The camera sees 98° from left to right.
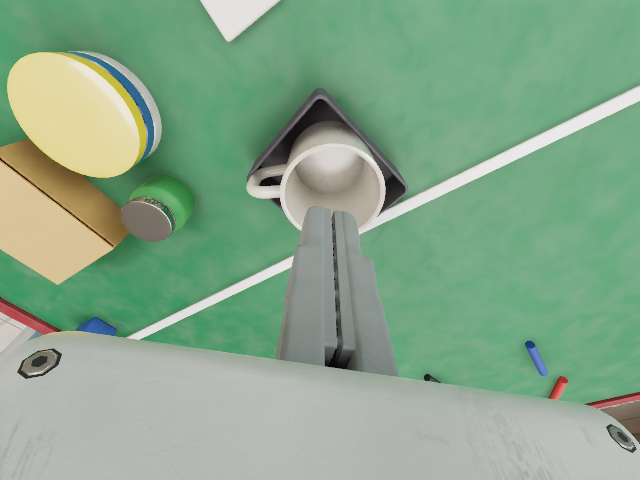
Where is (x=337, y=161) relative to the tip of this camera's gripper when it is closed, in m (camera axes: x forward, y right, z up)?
(0.160, 0.016, 0.071)

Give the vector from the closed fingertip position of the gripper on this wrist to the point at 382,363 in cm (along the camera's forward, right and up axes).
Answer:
(-8.1, 1.1, -4.4)

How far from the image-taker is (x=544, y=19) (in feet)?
0.798

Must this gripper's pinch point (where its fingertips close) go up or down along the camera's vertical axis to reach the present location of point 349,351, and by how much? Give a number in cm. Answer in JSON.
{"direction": "down", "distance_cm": 4.3}

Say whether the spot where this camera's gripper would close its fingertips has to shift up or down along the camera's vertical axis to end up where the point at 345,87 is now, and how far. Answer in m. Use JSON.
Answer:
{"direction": "up", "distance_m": 0.134}

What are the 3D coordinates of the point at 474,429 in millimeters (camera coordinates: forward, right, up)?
(44, 25, -30)

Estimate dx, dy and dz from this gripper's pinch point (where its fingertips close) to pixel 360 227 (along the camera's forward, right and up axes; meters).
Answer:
(0.110, 0.034, -0.004)

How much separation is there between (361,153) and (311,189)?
0.118 meters

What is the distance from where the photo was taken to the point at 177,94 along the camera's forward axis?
0.275m

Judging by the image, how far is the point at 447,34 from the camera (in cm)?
24.9

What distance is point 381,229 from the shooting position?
37.0cm

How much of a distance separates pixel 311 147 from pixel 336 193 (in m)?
0.117

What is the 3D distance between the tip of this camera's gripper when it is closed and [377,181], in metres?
0.114

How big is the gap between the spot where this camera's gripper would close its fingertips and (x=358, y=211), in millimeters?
136

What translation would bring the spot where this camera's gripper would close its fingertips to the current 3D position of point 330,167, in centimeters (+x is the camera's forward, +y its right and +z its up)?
(16.4, 0.8, 6.5)

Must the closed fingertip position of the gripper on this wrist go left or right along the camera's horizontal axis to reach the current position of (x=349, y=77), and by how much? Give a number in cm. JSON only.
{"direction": "right", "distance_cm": 2.5}

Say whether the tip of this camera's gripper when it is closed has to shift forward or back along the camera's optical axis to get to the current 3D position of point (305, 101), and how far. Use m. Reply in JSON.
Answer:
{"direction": "forward", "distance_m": 0.124}

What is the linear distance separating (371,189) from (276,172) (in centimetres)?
10.0

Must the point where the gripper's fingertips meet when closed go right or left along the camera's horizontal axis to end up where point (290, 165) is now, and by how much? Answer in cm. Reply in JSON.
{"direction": "left", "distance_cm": 2.7}

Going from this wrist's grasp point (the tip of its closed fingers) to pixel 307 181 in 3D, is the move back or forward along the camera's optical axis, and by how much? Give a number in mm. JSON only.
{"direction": "forward", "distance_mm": 173}
